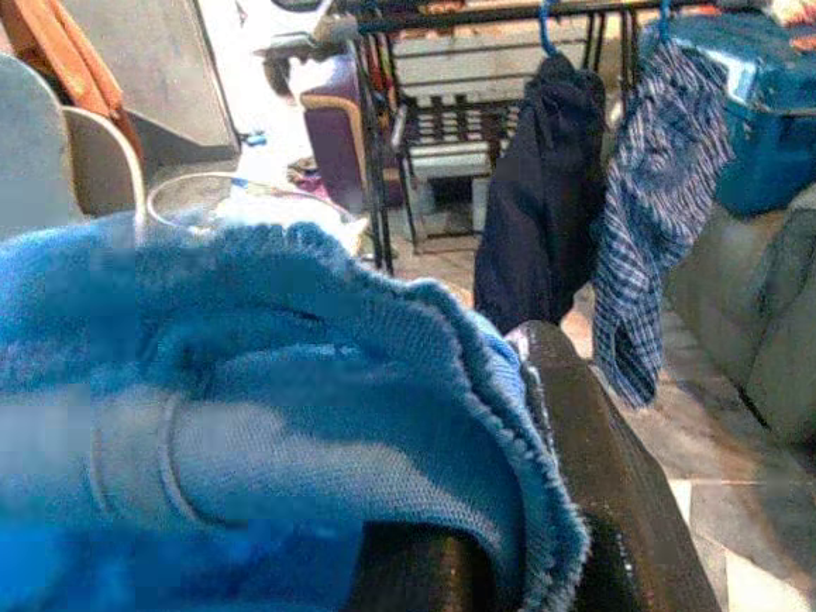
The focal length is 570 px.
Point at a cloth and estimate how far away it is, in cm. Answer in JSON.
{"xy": [671, 154], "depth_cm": 67.5}
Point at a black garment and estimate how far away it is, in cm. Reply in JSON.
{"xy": [546, 191], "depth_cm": 69.9}
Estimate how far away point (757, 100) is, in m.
0.914
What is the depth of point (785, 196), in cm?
98.3
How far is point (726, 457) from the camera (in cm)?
109.9
